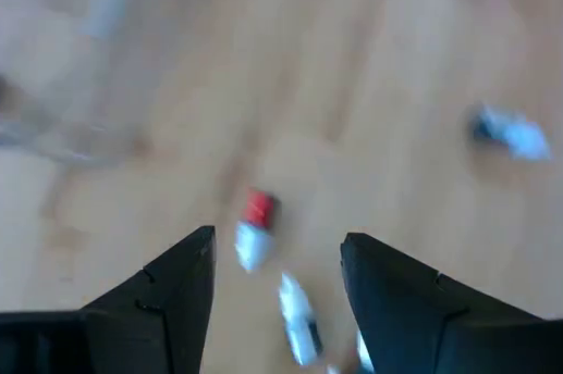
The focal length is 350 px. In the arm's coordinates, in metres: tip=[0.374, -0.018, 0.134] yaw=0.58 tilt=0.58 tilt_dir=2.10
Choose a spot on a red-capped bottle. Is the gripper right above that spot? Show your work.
Red-capped bottle: at (255, 229)
Spot straight below the gripper: (260, 253)
Offset right in the picture ≈ -0.003 m
Offset up in the picture ≈ 0.014 m
Picture right, in the arm's axes = (cos(yaw), sin(yaw)) = (cos(0.58), sin(0.58)) = (0.836, 0.548)
Picture up, in the arm's axes = (-sin(yaw), cos(yaw)) = (-0.548, 0.836)
Move = offset right * picture right + offset up * picture up = -0.003 * (0.836, 0.548) + 0.014 * (-0.548, 0.836) = (-0.010, 0.010) m
New position = tip + move = (0.374, -0.018) + (-0.010, 0.010) = (0.364, -0.008) m
Distance to move = sqrt((-0.010)^2 + 0.010^2) = 0.014 m
Lined up (within 0.02 m)? 0.014 < 0.02, so yes
